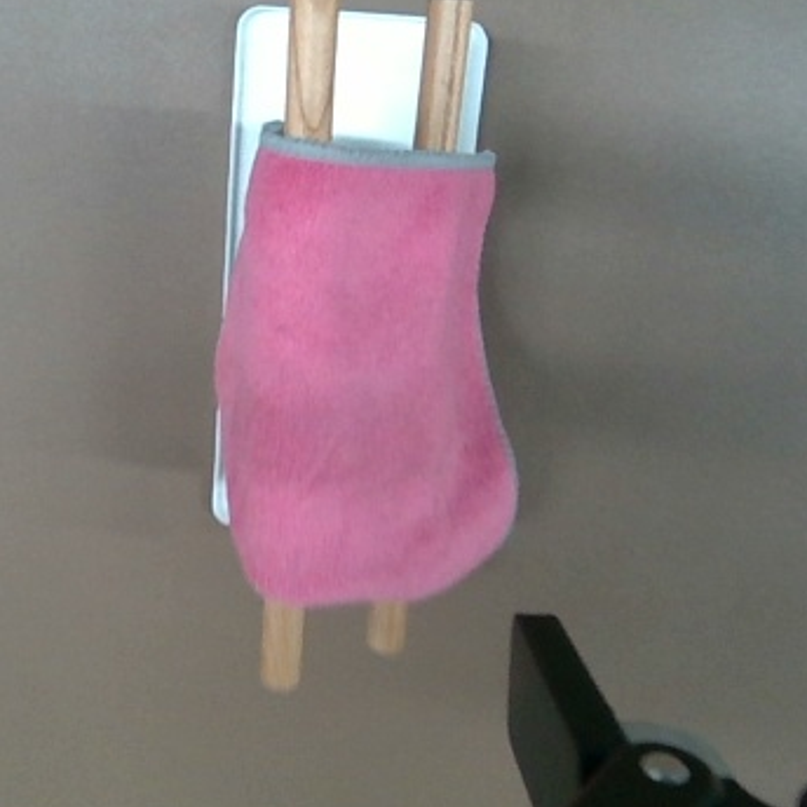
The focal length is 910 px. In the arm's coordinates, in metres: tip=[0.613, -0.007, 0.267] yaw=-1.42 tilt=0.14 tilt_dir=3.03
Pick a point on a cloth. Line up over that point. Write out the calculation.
Cloth: at (367, 449)
Going straight down, the gripper lands at: (286, 419)
Offset right in the image ≈ 0.027 m
Offset up in the image ≈ -0.015 m
Image right, in the arm's axes = (cos(yaw), sin(yaw)) = (cos(-1.42), sin(-1.42)) = (0.150, -0.989)
Image up, in the arm's axes = (-sin(yaw), cos(yaw)) = (0.989, 0.150)
Move = offset right × image right + offset up × image up = 0.027 × (0.150, -0.989) + (-0.015) × (0.989, 0.150) = (-0.011, -0.029) m
New position = tip + move = (0.613, -0.007) + (-0.011, -0.029) = (0.602, -0.036) m
Distance to move = √((-0.011)² + (-0.029)²) = 0.031 m
Already lined up (within 0.02 m)? 0.031 ≥ 0.02, so no
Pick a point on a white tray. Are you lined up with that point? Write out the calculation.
White tray: at (376, 92)
Going straight down, the gripper lands at: (286, 419)
Offset right in the image ≈ 0.034 m
Offset up in the image ≈ 0.105 m
Image right, in the arm's axes = (cos(yaw), sin(yaw)) = (cos(-1.42), sin(-1.42)) = (0.150, -0.989)
Image up, in the arm's axes = (-sin(yaw), cos(yaw)) = (0.989, 0.150)
Move = offset right × image right + offset up × image up = 0.034 × (0.150, -0.989) + 0.105 × (0.989, 0.150) = (0.109, -0.018) m
New position = tip + move = (0.613, -0.007) + (0.109, -0.018) = (0.722, -0.025) m
Distance to move = √(0.109² + (-0.018)²) = 0.110 m
Lined up (within 0.02 m)? 0.110 ≥ 0.02, so no
